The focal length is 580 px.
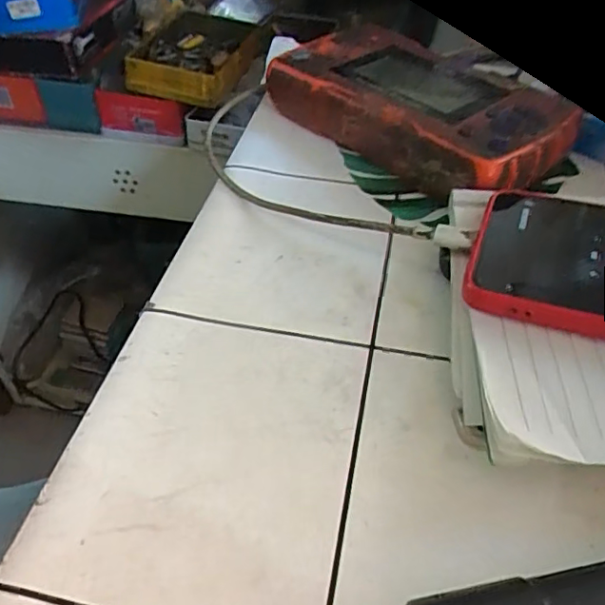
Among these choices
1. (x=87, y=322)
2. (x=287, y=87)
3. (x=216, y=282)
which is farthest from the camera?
(x=87, y=322)

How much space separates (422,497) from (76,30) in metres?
0.638

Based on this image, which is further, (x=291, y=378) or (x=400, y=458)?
(x=291, y=378)

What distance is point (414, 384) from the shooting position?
0.235 meters

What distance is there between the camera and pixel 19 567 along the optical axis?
0.597 feet

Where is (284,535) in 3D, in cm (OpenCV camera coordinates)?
(-0.6, 7.7, 19.2)

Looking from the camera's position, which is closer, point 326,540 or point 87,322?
point 326,540

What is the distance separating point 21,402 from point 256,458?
3.293ft

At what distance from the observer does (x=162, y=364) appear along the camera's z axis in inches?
9.41

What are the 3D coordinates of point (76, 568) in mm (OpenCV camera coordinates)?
(-71, 84, 182)

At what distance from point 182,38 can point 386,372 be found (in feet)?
1.999

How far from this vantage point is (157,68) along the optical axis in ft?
1.883

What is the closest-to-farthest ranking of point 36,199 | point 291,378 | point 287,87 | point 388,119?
1. point 291,378
2. point 388,119
3. point 287,87
4. point 36,199

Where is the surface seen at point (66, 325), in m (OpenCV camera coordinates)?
(-0.409, 0.040, 0.999)

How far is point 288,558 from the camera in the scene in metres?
0.186

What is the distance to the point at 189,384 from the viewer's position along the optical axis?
23.3 centimetres

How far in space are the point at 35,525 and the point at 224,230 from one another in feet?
0.520

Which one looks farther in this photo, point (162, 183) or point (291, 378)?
point (162, 183)

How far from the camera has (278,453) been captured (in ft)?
0.699

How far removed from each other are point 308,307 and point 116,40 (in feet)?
1.934

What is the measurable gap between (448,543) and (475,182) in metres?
0.178

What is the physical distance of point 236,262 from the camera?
28.3 cm

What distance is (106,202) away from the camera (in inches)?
27.57
